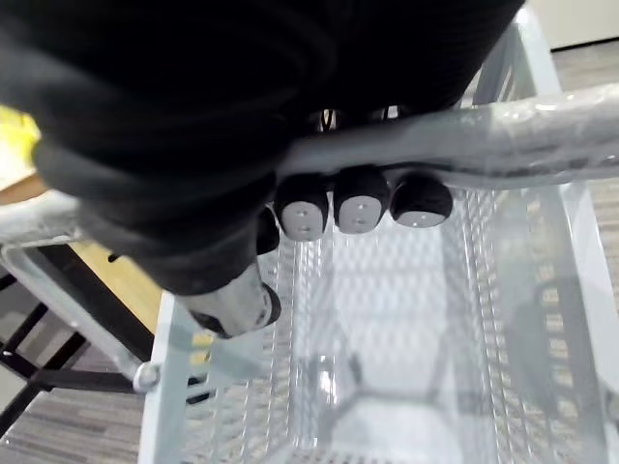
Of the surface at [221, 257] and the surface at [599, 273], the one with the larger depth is the surface at [599, 273].
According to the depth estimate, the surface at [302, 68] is two inches from the camera.
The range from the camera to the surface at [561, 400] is five inches.
